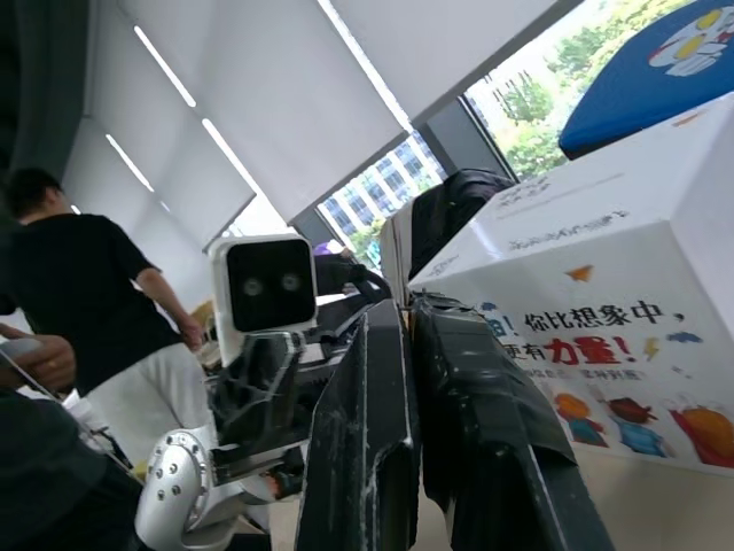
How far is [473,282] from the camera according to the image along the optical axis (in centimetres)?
25.4

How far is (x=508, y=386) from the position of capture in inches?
2.49

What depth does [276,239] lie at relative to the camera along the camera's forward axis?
20.8 centimetres

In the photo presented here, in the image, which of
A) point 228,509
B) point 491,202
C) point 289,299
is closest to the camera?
point 289,299

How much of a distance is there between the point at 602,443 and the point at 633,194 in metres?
0.144

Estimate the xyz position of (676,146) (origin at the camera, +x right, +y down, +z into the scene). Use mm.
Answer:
(145, -59, 205)

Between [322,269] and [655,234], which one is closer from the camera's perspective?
[655,234]

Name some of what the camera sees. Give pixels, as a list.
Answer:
- person (91, 297)

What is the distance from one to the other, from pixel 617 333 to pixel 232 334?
0.563 ft

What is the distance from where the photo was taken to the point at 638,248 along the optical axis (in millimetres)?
171

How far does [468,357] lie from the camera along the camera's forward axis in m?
0.068

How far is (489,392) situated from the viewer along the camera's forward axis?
0.062m

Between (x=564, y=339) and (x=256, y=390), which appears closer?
(x=256, y=390)

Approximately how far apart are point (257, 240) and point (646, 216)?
158 millimetres

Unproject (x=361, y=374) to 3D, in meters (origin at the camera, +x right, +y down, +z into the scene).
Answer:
(0.000, 0.015, 0.067)

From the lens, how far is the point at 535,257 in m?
0.211

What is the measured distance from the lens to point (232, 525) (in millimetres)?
278

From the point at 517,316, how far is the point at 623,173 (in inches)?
3.42
